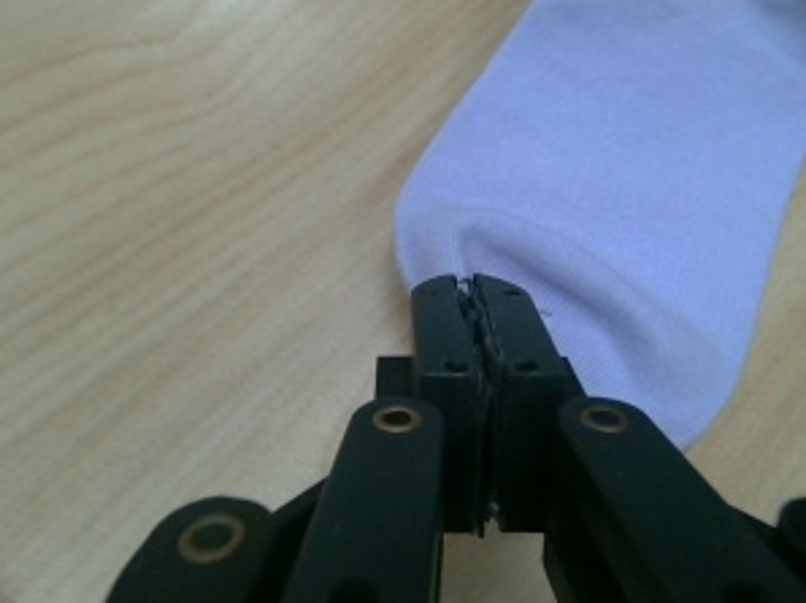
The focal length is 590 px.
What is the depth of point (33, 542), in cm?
10.5
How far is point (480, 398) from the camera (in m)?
0.079
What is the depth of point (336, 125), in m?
0.150
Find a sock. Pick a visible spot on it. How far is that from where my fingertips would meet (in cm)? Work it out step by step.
Where the fingertips would meet: pixel (453, 331), depth ≈ 11.4 cm
Sock: pixel (599, 185), depth ≈ 13.0 cm
Ahead = object depth − fingertip depth = 13.0 − 11.4 = 1.6 cm
Right of the fingertips ≈ 3.4 cm
Down from the fingertips ≈ -3.1 cm
Straight-line distance = √(ahead² + right² + down²) = √(1.6² + 3.4² + (-3.1)²) = 4.9 cm
